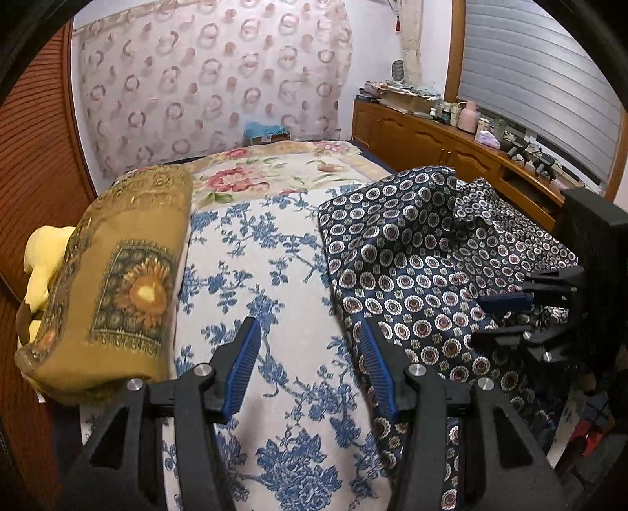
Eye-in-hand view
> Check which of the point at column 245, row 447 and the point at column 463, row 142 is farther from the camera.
the point at column 463, row 142
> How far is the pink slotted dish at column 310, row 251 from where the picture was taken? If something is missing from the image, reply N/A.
N/A
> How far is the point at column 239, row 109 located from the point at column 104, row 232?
188.0 cm
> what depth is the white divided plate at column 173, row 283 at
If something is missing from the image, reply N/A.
N/A
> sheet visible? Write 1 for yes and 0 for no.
1
